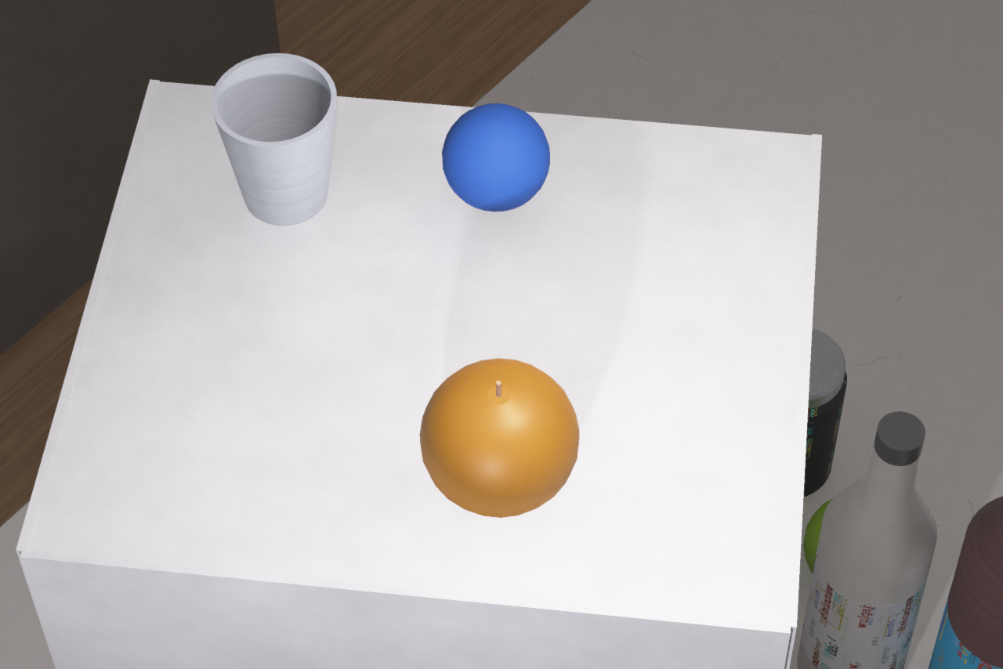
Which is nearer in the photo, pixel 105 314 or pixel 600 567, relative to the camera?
pixel 600 567

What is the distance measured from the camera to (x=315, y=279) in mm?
1245

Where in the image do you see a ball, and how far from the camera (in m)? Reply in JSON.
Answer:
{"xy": [496, 157], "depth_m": 1.227}

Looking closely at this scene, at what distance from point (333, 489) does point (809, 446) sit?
651mm

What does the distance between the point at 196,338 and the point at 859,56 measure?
1.01m

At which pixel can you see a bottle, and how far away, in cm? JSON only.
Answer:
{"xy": [871, 560], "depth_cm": 153.6}

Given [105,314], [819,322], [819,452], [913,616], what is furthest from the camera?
[819,322]

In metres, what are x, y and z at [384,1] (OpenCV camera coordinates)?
(-0.162, -0.461, 3.264)

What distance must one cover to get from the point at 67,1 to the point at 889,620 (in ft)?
4.62

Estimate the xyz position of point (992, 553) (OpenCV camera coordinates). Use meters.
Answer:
(0.307, 0.137, 1.475)

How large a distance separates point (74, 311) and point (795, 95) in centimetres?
120.8

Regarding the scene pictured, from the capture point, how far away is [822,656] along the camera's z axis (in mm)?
1649

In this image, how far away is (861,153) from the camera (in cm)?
200.9

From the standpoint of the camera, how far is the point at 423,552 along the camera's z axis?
3.749 feet

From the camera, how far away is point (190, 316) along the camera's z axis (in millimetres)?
1231

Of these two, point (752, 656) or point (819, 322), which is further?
point (819, 322)

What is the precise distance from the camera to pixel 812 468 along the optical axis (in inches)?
69.46

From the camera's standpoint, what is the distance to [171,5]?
280.1 cm

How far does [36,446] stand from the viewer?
2823 mm
